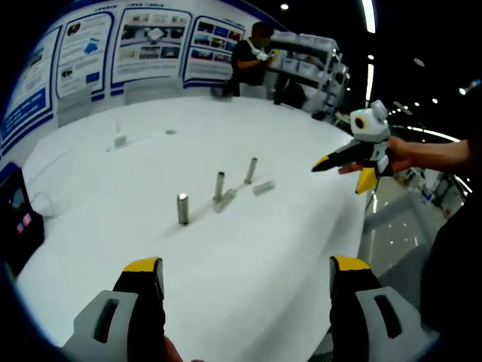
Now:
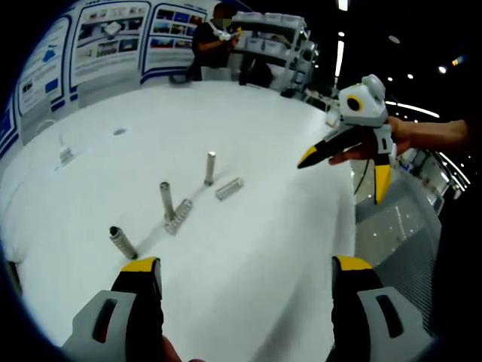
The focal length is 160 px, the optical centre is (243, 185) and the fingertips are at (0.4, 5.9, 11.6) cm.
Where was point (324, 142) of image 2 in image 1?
[335, 153]
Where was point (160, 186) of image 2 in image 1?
[218, 174]
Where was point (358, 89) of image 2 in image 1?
[364, 111]
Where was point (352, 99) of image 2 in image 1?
[358, 119]
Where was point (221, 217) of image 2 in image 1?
[256, 210]
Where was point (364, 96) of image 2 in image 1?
[368, 116]
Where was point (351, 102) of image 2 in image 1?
[358, 121]
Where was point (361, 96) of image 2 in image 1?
[365, 117]
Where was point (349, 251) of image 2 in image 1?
[354, 251]
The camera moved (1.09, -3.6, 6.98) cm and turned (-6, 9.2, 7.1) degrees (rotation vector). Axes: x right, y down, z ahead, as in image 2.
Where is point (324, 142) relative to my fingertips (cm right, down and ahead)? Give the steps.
In image 1: (335, 153)
Lens distortion: too large to triangulate
Depth by eye ≈ 24.4 cm
Right of the camera ≈ 13.9 cm
Down from the camera ≈ -7.4 cm
From the fingertips = (right, down, depth) - fingertips = (13.9, -7.4, 24.4) - (0.4, 5.9, 11.6) = (13.5, -13.3, 12.8) cm
Between the fingers? no
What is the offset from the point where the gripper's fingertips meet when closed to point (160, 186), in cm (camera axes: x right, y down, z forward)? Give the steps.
In image 1: (218, 174)
Lens distortion: too large to triangulate
Depth by eye ≈ 15.7 cm
Right of the camera ≈ -9.1 cm
Down from the camera ≈ 0.2 cm
From the fingertips = (right, down, depth) - fingertips = (-9.1, 0.2, 15.7) - (0.4, 5.9, 11.6) = (-9.5, -5.7, 4.1) cm
Between the fingers? no
